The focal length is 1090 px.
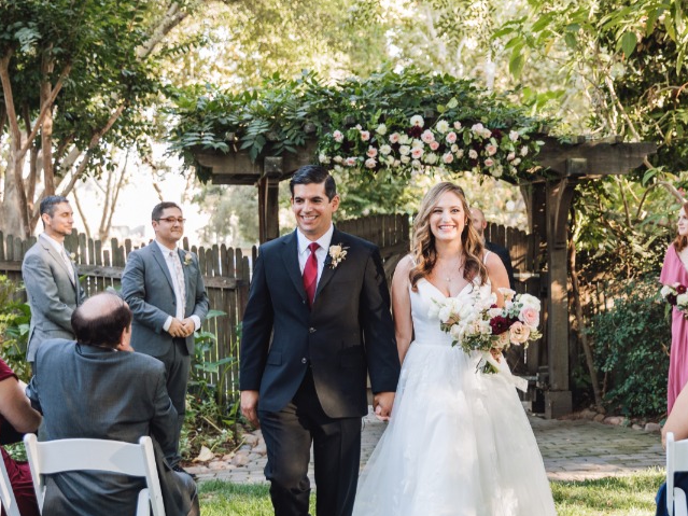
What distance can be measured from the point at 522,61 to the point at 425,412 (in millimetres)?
6241

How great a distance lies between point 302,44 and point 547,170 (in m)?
11.4

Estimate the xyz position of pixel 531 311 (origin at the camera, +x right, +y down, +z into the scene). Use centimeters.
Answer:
(82, 24, 474)

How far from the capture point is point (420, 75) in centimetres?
980

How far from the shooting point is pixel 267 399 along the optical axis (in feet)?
16.4

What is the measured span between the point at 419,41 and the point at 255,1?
6.57 meters

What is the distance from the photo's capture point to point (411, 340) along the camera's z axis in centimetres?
525

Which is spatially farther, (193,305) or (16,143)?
(16,143)

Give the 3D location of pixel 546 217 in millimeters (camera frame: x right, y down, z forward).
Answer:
(2092, -424, 11124)

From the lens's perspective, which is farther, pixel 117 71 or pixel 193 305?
pixel 117 71

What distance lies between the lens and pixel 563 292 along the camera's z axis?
36.2 feet

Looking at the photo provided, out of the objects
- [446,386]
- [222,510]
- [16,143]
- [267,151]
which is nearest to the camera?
[446,386]

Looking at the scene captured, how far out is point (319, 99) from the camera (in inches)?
380

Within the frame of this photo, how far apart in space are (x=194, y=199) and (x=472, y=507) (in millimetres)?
27705

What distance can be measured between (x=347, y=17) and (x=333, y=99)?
11.4m

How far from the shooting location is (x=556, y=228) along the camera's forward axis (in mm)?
10969

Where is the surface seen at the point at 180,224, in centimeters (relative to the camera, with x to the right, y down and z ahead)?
(-108, -22, 741)

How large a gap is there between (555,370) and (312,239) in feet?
21.5

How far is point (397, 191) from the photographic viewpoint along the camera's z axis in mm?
19965

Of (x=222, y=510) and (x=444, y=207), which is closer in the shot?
(x=444, y=207)

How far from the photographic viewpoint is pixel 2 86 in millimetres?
11834

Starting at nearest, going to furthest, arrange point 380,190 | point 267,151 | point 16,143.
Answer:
point 267,151, point 16,143, point 380,190

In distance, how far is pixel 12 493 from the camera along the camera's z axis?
431 cm
